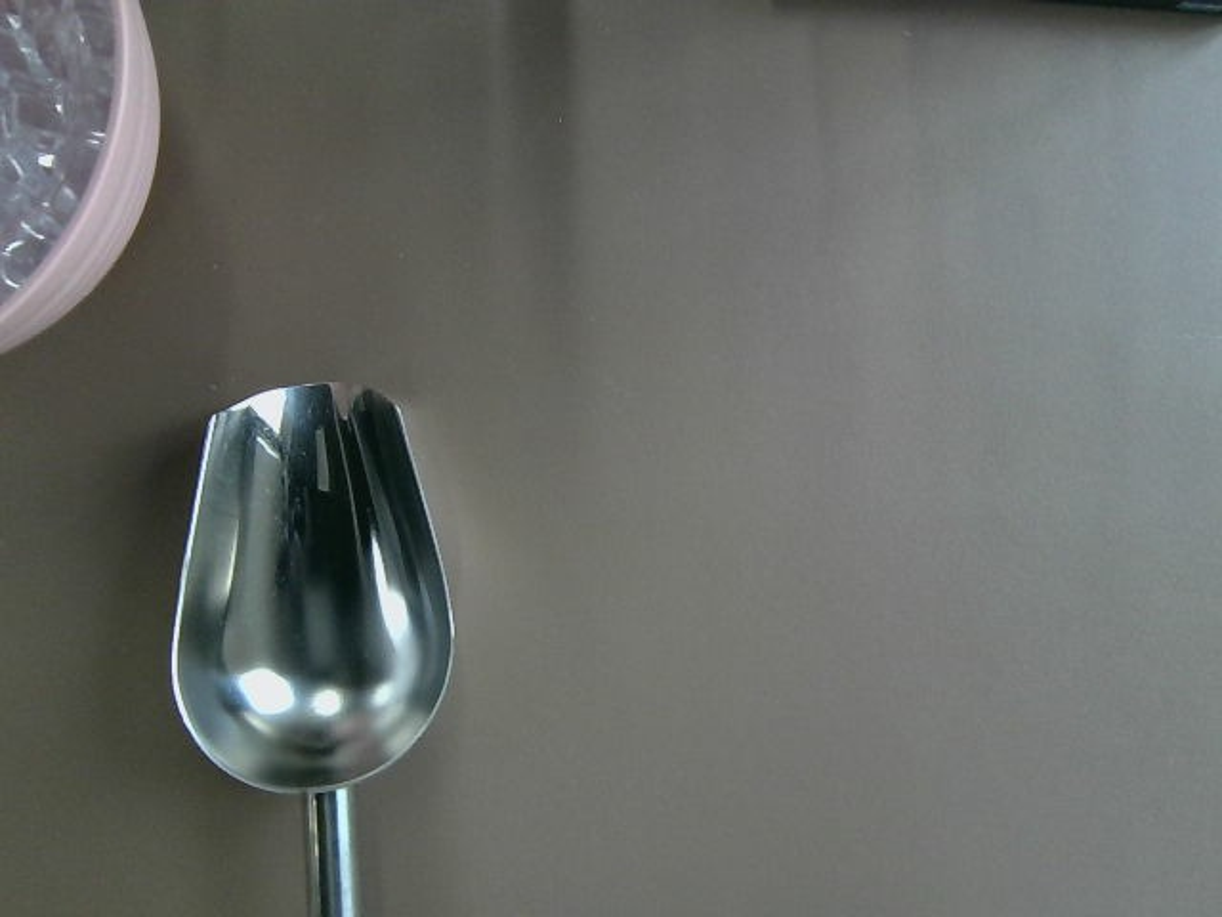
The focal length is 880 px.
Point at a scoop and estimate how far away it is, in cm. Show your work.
Position in the image: (316, 625)
Endpoints: (174, 630), (449, 666)
Span in pixels = sqrt((449 - 174)^2 + (666 - 630)^2) = 277 px
Physical span ≈ 9.6 cm
Distance from the camera = focal length * physical span / span in pixels = 880 * 9.6 / 277 = 30.5 cm
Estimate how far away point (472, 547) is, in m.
0.352
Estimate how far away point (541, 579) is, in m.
0.354
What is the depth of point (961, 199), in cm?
36.5
